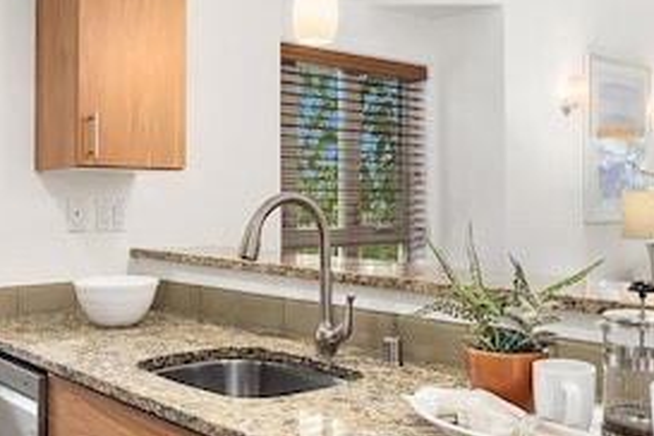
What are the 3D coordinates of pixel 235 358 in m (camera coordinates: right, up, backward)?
(-0.24, -0.36, -1.98)

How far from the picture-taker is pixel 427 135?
471 cm

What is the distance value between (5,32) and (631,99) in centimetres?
442

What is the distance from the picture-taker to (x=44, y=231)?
2517mm

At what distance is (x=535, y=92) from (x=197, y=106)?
2.45 meters

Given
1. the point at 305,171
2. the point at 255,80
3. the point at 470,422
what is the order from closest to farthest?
the point at 470,422
the point at 255,80
the point at 305,171

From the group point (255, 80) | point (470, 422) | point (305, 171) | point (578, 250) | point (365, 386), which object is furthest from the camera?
point (578, 250)

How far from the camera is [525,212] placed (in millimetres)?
4650

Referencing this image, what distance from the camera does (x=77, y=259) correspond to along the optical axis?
102 inches

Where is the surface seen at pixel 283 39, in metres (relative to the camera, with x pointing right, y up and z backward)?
(-0.22, 0.86, -3.73)

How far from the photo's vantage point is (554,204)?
16.0 ft

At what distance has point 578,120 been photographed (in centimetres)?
507

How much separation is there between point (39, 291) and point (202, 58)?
1.10 metres

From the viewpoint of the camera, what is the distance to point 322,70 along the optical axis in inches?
161

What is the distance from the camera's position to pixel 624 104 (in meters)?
5.49

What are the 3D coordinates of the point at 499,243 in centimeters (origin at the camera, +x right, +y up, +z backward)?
(96, -14, -453)

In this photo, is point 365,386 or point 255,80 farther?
point 255,80

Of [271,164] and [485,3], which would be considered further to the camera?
[485,3]

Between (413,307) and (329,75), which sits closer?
(413,307)

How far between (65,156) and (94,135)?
0.12 m

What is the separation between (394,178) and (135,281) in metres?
2.46

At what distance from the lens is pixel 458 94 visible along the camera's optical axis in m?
4.67

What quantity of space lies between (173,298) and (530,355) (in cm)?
149
